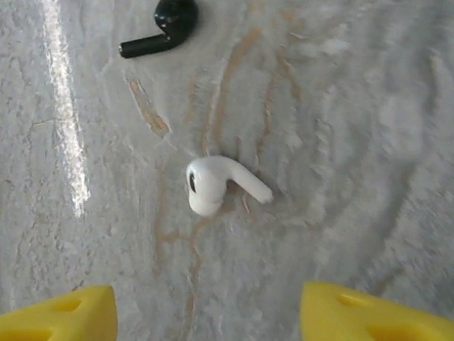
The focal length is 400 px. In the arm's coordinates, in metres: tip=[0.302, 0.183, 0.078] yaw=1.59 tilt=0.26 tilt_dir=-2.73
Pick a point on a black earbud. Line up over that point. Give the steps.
Black earbud: pixel (163, 23)
Spot straight below the gripper: (219, 205)
Gap right in the picture ≈ -0.019 m
Gap up in the picture ≈ 0.066 m
Picture right, in the arm's axes = (cos(yaw), sin(yaw)) = (cos(1.59), sin(1.59)) = (-0.019, 1.000)
Picture up, in the arm's axes = (-sin(yaw), cos(yaw)) = (-1.000, -0.019)
Move = gap right × picture right + gap up × picture up = -0.019 × (-0.019, 1.000) + 0.066 × (-1.000, -0.019) = (-0.066, -0.020) m
Target = tip + move = (0.302, 0.183) + (-0.066, -0.020) = (0.236, 0.163) m
Length of the move = √((-0.066)² + (-0.020)²) = 0.069 m
Already lined up (within 0.02 m)? 0.069 ≥ 0.02, so no
